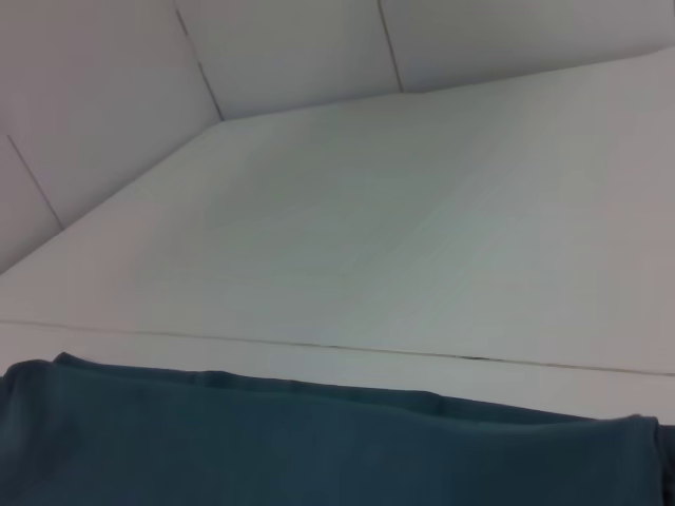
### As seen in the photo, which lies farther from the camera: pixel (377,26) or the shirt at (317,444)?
pixel (377,26)

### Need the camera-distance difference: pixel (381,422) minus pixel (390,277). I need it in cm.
My estimate is -15.0cm.

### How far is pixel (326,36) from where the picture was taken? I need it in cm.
About 100.8cm from the camera.

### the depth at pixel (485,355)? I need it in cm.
Around 42.9cm.

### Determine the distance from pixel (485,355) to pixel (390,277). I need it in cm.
I get 14.3cm.

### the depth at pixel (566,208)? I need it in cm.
It's 55.8cm away.

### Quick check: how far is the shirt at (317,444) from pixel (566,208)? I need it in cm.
I'd say 30.6cm.

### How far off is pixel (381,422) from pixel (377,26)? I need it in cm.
That's roughly 71.4cm.

